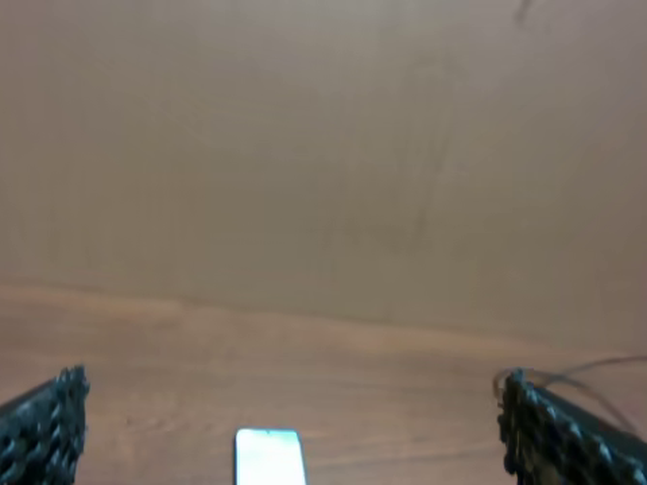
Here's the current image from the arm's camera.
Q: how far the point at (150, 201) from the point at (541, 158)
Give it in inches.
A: It's about 24.5 in.
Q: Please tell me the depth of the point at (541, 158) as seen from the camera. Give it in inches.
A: 28.4 in or so.
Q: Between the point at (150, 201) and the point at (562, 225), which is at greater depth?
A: The point at (562, 225) is deeper.
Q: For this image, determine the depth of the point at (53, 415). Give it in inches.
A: Around 3.1 in.
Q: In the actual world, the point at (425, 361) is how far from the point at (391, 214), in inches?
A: About 9.7 in apart.
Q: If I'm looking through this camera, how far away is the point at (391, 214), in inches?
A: 28.4 in, roughly.
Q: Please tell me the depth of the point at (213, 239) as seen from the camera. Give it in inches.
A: Estimated at 27.3 in.
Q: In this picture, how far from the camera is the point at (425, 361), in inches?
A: The point at (425, 361) sits about 28.5 in away.
